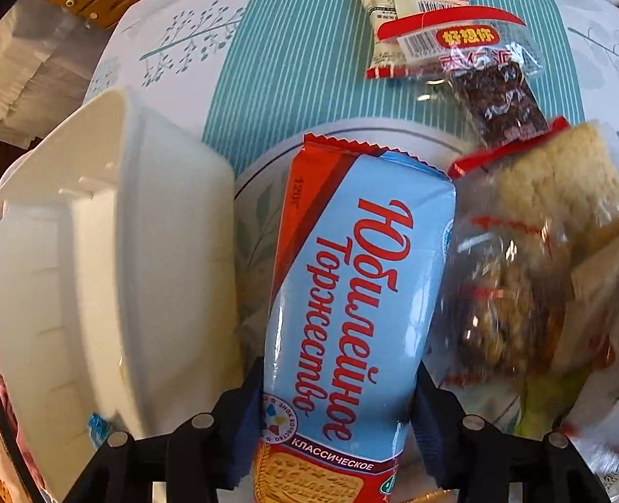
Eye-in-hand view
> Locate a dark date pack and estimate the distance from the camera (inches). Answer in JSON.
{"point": [502, 100], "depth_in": 4.1}
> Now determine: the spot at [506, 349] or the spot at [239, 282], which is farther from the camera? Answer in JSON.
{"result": "spot at [239, 282]"}
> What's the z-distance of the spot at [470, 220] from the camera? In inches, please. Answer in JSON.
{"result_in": 4.1}
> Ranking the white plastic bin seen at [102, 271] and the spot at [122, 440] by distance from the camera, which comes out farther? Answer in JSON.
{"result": "white plastic bin seen at [102, 271]"}
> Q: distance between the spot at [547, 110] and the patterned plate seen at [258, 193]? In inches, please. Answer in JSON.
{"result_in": 6.8}
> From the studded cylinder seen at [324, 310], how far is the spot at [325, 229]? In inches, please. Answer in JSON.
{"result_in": null}
